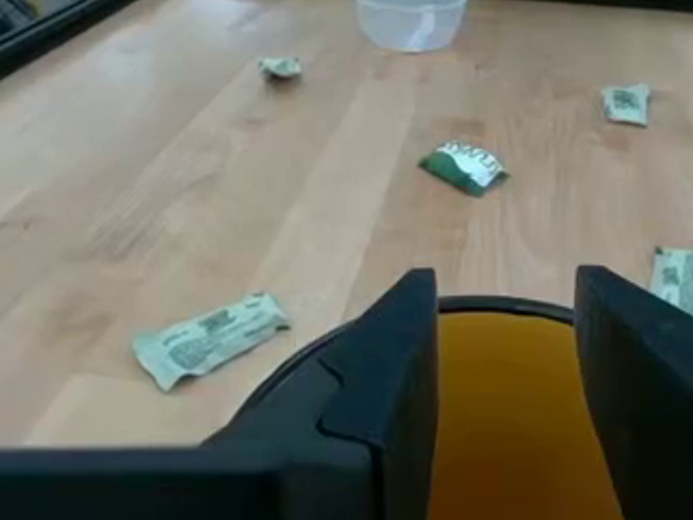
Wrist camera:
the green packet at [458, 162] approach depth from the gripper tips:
28 cm
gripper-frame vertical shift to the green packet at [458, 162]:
down: 8 cm
